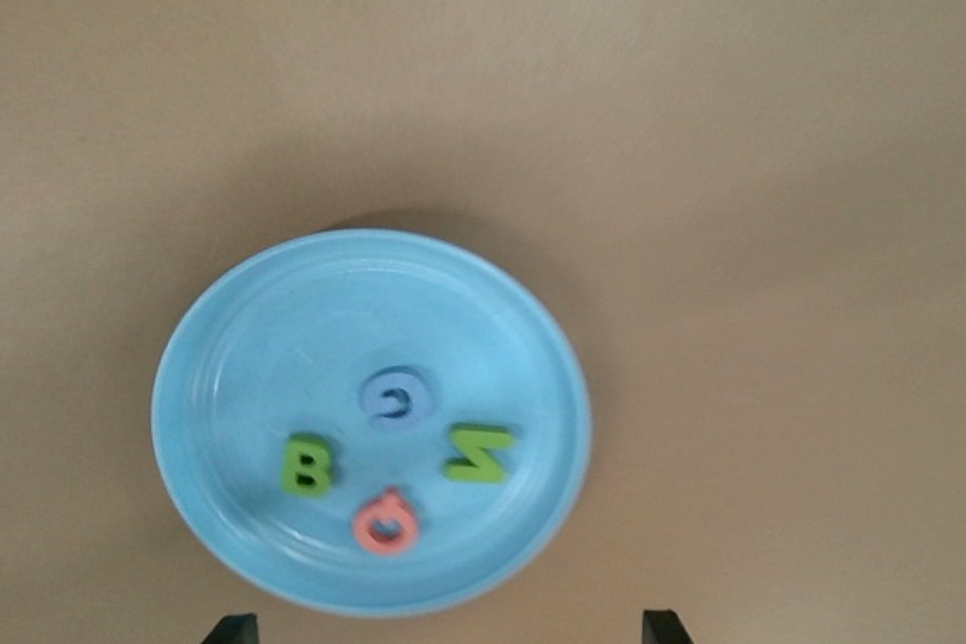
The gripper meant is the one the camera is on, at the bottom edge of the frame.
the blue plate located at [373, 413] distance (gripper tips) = 157 mm
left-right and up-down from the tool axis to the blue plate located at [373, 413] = left 45 mm / up 30 mm
